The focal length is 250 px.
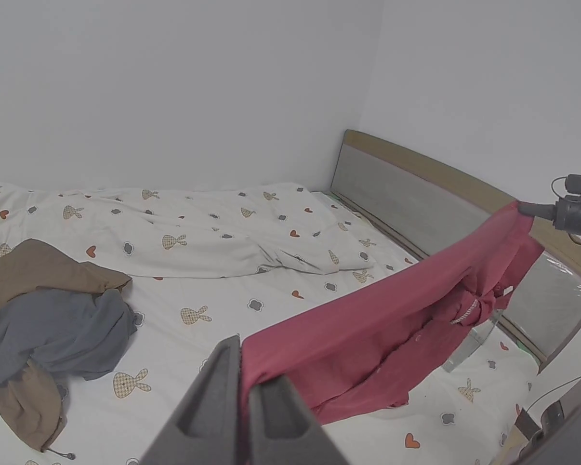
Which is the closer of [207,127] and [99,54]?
[99,54]

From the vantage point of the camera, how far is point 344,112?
1428mm

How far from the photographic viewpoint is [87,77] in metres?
0.66

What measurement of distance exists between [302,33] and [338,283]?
3.860 ft

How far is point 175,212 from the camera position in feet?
3.09

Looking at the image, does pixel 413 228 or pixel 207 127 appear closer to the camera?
pixel 207 127

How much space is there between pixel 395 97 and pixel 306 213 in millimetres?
879

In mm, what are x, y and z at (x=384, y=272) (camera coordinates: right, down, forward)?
(381, 163, 999)

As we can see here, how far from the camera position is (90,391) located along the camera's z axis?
36.1 centimetres

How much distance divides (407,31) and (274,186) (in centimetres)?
119.5

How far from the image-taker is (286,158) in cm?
137.7

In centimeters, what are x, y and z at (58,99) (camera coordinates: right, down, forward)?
(-90.3, -52.8, 63.2)

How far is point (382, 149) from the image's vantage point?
133.5 centimetres

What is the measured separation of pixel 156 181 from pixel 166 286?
1.991 feet

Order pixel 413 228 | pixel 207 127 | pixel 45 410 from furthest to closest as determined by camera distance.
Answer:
pixel 413 228 → pixel 207 127 → pixel 45 410

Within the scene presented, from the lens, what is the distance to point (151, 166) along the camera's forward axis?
99.5cm

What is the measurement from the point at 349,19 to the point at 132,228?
1.53 metres

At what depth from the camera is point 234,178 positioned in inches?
49.53

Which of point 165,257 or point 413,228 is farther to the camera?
point 413,228

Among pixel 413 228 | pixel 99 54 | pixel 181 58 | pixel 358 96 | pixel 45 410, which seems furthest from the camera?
pixel 358 96

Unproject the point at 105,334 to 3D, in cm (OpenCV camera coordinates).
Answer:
(-36.7, 22.1, 40.5)

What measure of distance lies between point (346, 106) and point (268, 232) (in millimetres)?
968

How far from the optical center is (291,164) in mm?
1414
